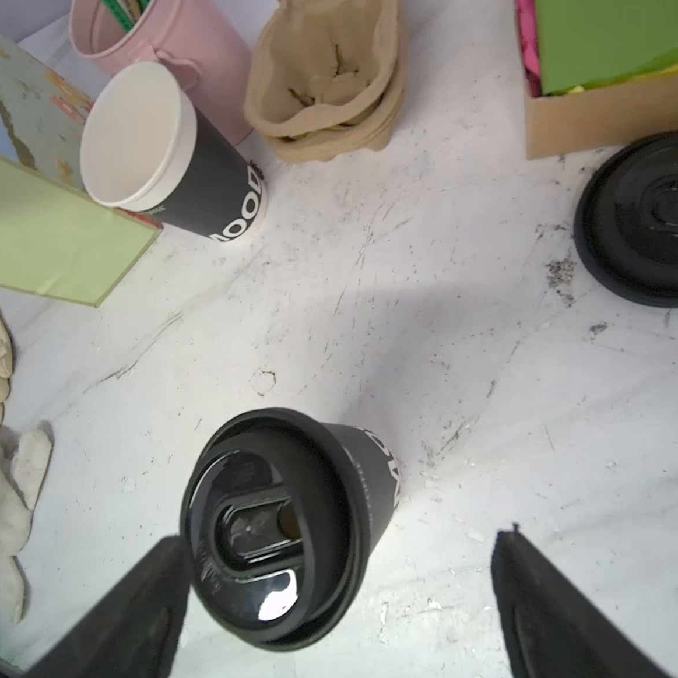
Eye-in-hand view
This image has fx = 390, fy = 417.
A puck slides from the cardboard box at pixel column 601, row 120 horizontally toward the right border of the image. Will it go over the image's central vertical line?
Answer: no
Would a small pan to the right move the cardboard box at pixel column 601, row 120 closer to the edge of the picture?
Answer: no
